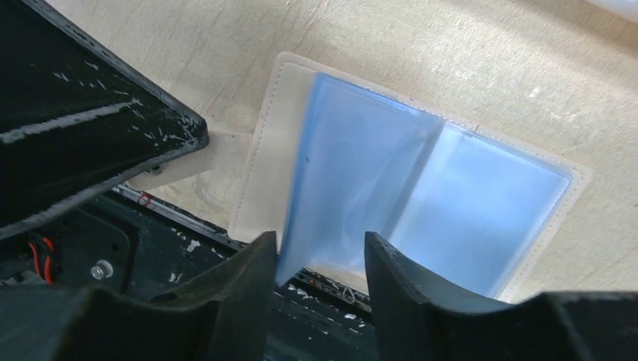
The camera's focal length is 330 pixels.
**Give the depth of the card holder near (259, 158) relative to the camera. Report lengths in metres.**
0.189

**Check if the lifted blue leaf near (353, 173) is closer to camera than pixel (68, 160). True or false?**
False.

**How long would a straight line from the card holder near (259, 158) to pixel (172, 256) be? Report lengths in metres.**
0.095

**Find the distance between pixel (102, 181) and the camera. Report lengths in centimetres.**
10.4

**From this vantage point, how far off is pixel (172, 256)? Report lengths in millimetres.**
218

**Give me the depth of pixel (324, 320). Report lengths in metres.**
0.207

